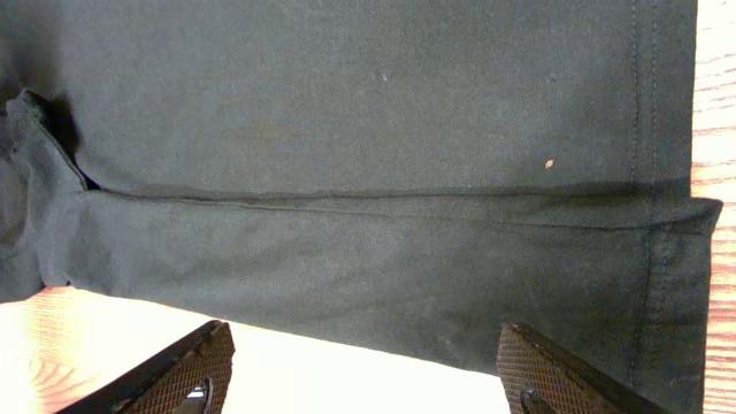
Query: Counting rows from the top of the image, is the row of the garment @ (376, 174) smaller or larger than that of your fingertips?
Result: smaller
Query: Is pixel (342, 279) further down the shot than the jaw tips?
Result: no
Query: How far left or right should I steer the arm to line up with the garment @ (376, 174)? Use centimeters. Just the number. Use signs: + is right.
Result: 0.6
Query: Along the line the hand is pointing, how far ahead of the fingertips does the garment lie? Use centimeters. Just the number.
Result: 11.6
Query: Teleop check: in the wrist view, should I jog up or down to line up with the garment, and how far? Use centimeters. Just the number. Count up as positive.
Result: 0.4
